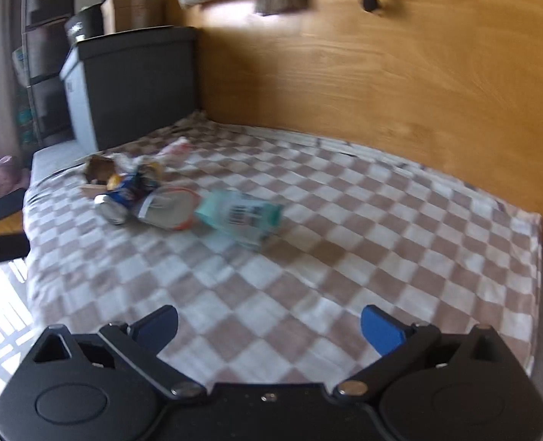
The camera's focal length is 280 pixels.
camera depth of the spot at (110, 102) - 642 millimetres
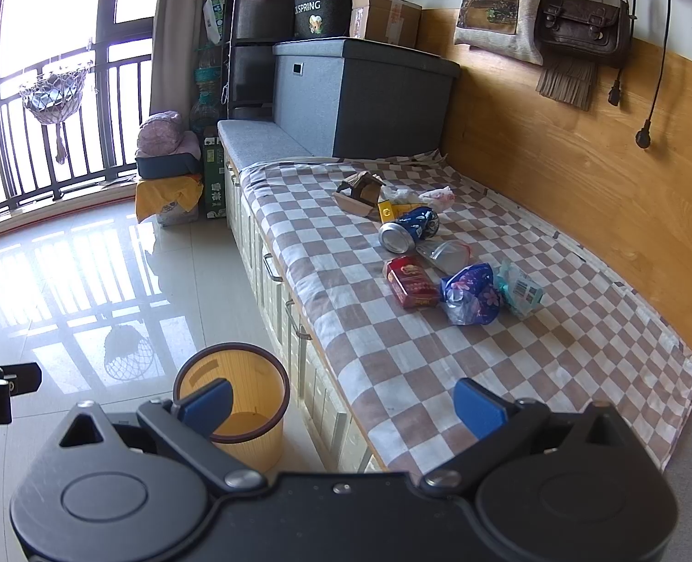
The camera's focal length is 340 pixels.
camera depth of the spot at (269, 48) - 1196 millimetres
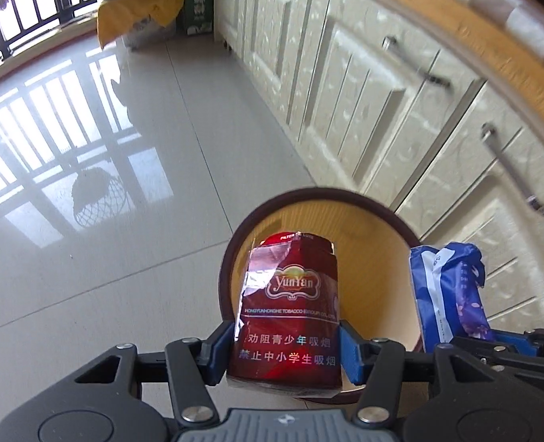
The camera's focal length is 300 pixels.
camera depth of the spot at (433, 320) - 171 millimetres
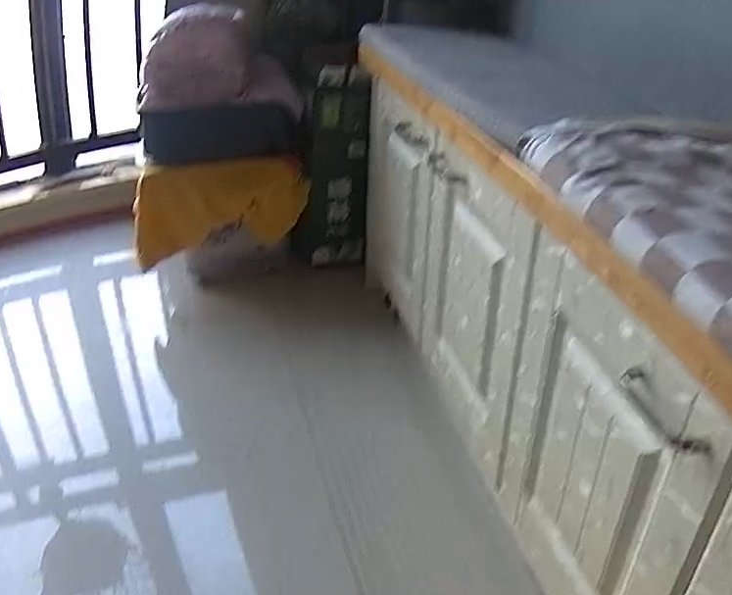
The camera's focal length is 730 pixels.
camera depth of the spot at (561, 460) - 725 millimetres
